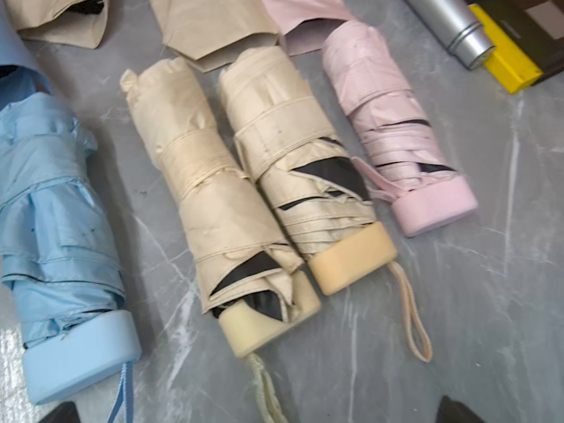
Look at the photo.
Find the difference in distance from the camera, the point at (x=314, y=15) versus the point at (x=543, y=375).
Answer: About 5.6 cm further away.
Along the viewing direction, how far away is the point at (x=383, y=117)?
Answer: 25.9 cm.
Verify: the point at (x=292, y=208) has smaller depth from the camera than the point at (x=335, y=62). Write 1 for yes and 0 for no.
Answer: 1
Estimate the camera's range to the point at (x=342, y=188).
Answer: It's roughly 22.3 cm from the lens.
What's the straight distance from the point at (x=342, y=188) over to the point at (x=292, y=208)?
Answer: 3.2 cm or so.
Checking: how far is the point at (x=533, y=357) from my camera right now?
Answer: Depth: 24.4 cm.
